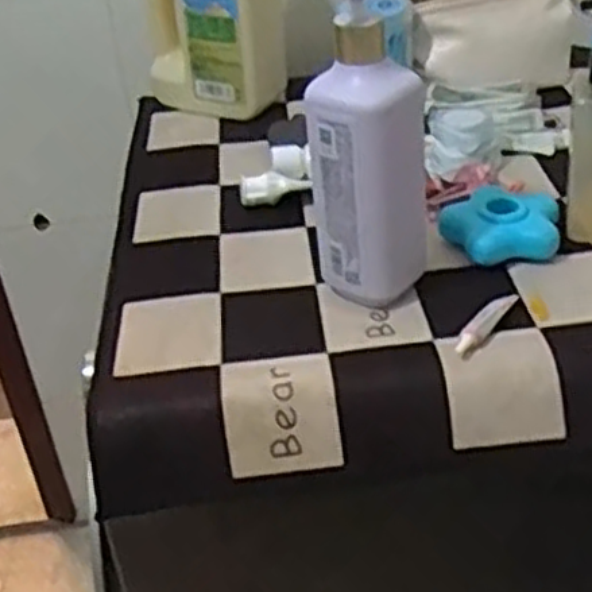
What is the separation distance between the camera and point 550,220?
0.782 metres

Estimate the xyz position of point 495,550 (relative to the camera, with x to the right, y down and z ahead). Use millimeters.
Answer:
(164, 210, 772)

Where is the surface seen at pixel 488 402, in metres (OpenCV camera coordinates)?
(0.138, 0.076, 0.664)

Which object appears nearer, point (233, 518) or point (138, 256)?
point (233, 518)

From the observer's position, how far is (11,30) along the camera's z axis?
1175 mm

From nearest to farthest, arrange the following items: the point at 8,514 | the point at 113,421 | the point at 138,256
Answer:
1. the point at 113,421
2. the point at 138,256
3. the point at 8,514

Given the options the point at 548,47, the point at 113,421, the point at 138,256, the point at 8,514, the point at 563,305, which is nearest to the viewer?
the point at 113,421

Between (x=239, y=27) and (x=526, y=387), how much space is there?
1.681 feet

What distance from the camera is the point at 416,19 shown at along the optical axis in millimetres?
991

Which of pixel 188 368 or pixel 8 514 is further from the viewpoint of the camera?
pixel 8 514

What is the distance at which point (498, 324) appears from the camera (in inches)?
27.23

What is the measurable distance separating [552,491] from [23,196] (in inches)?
35.37

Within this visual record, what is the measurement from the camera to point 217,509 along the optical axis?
74.3 cm

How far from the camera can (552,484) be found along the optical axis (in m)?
0.738

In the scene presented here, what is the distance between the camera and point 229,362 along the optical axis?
0.693m

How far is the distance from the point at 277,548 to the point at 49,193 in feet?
2.450

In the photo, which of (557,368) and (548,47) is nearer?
(557,368)

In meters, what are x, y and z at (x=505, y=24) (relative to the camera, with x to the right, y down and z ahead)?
(0.228, -0.296, 0.998)

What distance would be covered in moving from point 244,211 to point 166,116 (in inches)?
9.45

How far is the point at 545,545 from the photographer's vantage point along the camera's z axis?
0.776 m

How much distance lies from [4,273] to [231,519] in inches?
29.50

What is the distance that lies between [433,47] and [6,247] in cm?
68.9

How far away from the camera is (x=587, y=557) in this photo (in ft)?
2.591
